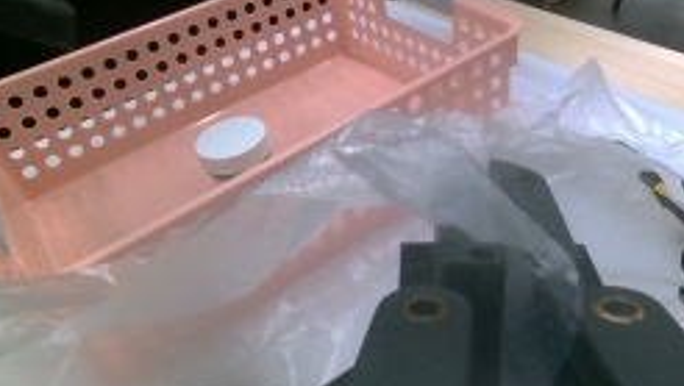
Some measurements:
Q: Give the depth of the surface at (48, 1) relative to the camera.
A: 31.3 cm.
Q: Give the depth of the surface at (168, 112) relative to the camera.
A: 46.1 cm.
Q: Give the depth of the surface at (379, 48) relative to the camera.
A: 47.3 cm.
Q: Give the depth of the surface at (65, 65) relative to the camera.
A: 40.9 cm.
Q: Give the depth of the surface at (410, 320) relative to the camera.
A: 6.9 cm.
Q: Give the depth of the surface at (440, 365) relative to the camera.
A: 6.1 cm.
